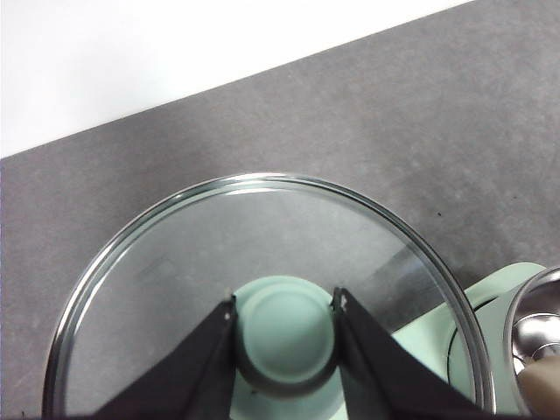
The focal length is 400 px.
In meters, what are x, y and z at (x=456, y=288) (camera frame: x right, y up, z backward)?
(0.068, -0.031, -0.161)

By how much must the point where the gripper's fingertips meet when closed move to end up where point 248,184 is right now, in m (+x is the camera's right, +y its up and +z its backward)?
(-0.018, 0.041, -0.050)

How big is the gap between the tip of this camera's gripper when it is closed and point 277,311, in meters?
0.017

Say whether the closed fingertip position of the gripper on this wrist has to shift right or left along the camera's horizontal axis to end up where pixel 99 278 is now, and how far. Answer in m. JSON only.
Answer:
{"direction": "left", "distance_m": 0.072}

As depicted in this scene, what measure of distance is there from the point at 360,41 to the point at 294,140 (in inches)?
8.45

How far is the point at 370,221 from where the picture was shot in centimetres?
17.3

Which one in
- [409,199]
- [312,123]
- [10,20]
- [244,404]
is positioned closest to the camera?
[244,404]

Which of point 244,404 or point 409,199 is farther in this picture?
point 409,199

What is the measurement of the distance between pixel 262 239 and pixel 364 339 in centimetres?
33.7

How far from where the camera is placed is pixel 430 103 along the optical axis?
546 millimetres

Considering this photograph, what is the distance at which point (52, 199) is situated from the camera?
1.412ft

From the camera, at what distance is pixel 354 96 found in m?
0.540

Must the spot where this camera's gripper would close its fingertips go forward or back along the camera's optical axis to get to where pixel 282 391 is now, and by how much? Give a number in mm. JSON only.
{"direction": "back", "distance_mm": 24}

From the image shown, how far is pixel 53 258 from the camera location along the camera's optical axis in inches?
15.80

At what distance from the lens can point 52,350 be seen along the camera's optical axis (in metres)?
0.139

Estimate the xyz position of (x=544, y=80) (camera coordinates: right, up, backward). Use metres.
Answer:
(0.381, 0.193, -0.588)

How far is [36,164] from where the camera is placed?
17.64 inches

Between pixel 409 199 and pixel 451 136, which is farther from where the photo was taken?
pixel 451 136

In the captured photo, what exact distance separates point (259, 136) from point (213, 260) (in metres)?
0.173

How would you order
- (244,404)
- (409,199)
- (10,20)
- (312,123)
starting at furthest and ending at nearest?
(312,123)
(409,199)
(10,20)
(244,404)

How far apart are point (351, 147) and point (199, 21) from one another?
226mm

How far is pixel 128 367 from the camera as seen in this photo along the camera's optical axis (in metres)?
0.364

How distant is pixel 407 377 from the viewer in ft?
0.248

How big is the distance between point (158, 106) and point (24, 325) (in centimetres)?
28.4

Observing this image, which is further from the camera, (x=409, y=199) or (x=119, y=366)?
(x=409, y=199)

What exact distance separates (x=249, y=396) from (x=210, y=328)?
2.4 centimetres

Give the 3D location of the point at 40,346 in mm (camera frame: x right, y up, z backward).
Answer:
(-224, -124, -363)
